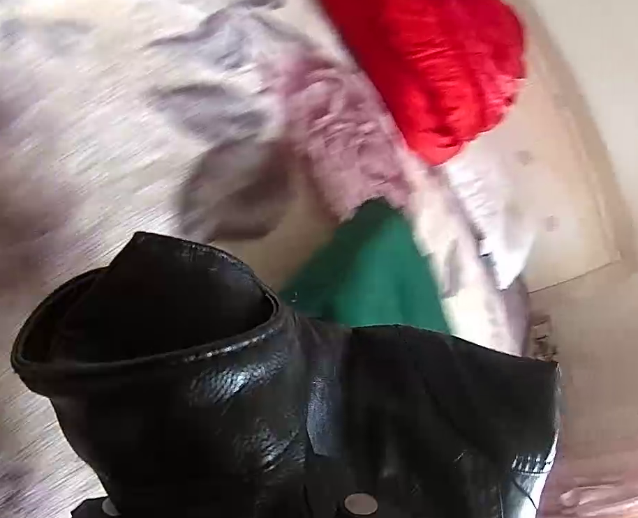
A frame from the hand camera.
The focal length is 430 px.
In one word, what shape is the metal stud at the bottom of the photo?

Round

Which is nearest the camera out of pixel [12, 292] and pixel [107, 186]?

pixel [12, 292]

I'd like the distance from the camera to pixel [321, 113].

65.8 cm

Figure out whether pixel [578, 299] or the black leather jacket at pixel [275, 424] is nearer the camera.

the black leather jacket at pixel [275, 424]

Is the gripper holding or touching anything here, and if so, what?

No gripper fingers are visible, so it isn't clear whether the black leather item close to the camera is being held.

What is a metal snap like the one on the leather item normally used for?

It is normally used to fasten parts of a garment or accessory together.

